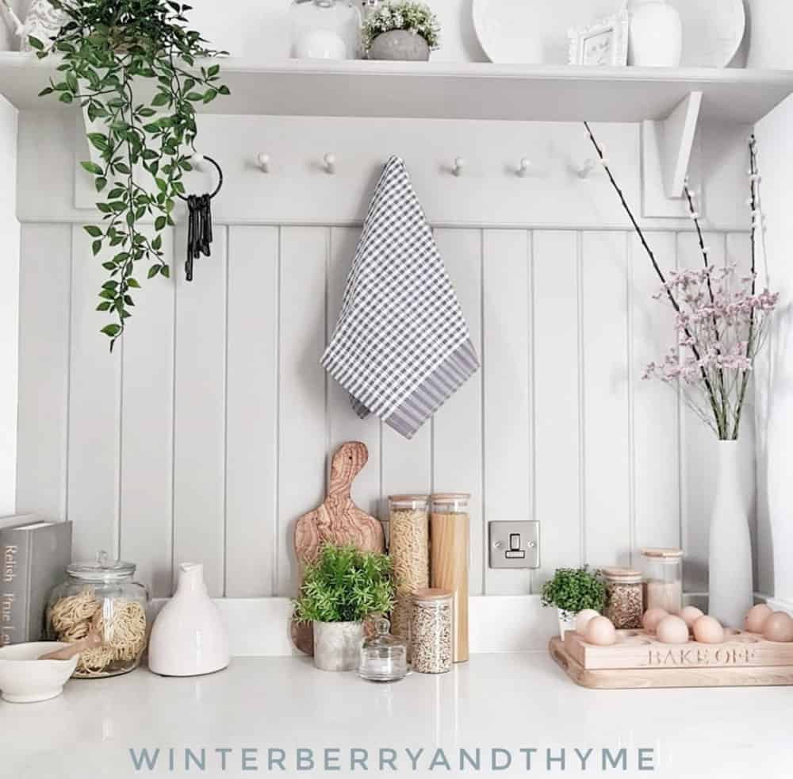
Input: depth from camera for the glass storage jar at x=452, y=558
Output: 232cm.
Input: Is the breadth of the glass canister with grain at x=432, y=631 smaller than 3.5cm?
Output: No.
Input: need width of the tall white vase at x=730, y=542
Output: 7cm.
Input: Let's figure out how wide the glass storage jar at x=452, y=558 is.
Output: 7cm.
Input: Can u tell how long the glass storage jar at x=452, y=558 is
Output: 28cm.
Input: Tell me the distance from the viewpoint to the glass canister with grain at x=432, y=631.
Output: 224cm.
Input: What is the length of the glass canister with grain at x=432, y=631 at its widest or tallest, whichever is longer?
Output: 13cm.
